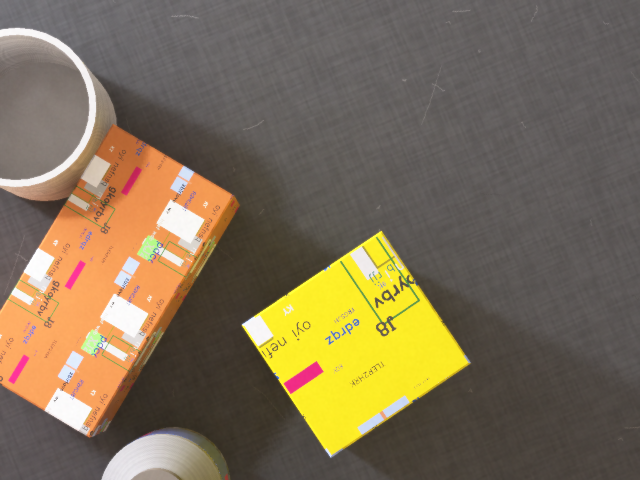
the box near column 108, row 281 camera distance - 986 mm
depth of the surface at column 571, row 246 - 1063 mm
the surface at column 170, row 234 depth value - 988 mm
